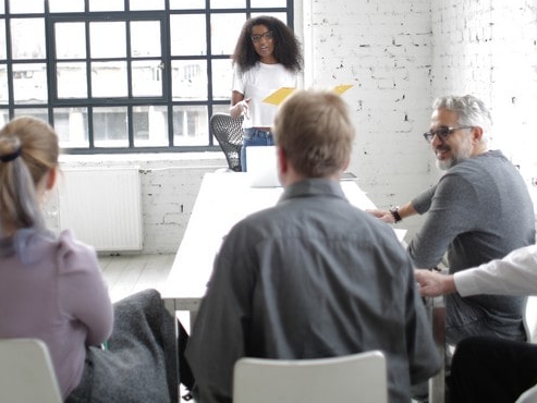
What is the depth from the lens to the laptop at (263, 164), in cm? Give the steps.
Edges: (263, 146), (263, 187)
Physical size across the view ~ 19.7 cm
Apparent size = 187 - 146 = 41 px
Focal length ~ 930 px
Distance = focal length * physical size / apparent size = 930 * 19.7 / 41 = 446.9 cm
